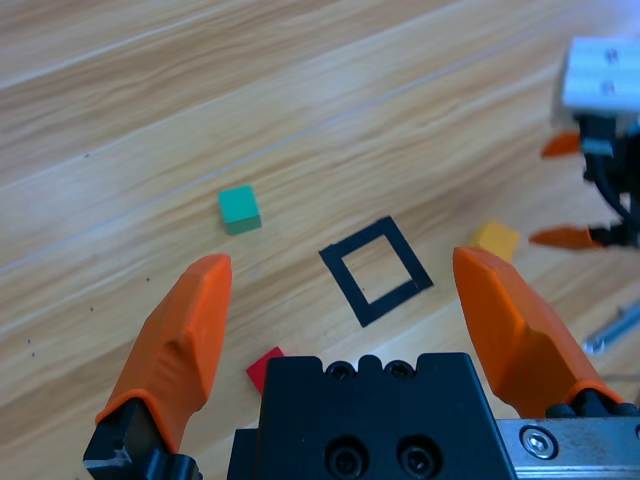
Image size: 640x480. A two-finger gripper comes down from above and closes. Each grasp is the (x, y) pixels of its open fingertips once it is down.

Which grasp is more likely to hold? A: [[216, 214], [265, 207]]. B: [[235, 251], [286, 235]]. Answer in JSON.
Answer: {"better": "A", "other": "misses"}

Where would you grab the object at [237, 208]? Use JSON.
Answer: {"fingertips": [[215, 221], [266, 207]]}

